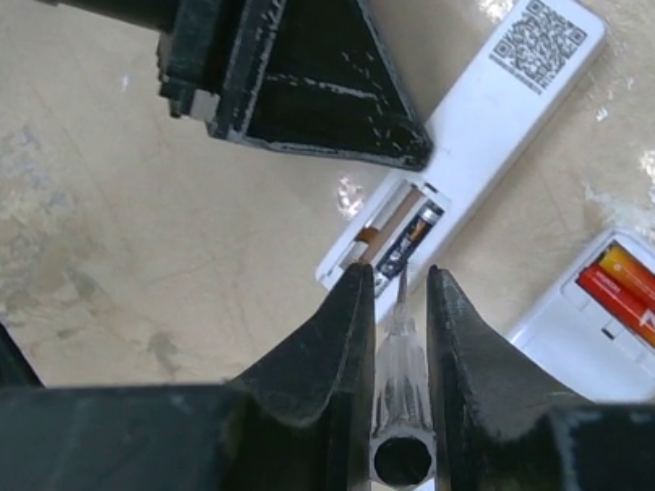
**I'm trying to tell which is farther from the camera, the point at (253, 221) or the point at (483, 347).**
point at (253, 221)

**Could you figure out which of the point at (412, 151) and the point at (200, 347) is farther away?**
point at (200, 347)

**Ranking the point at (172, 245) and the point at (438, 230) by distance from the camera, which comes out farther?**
point at (172, 245)

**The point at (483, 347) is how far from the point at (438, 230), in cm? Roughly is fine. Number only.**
16

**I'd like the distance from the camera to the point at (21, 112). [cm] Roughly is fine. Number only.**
36

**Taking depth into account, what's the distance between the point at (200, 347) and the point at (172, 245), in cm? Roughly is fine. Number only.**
5

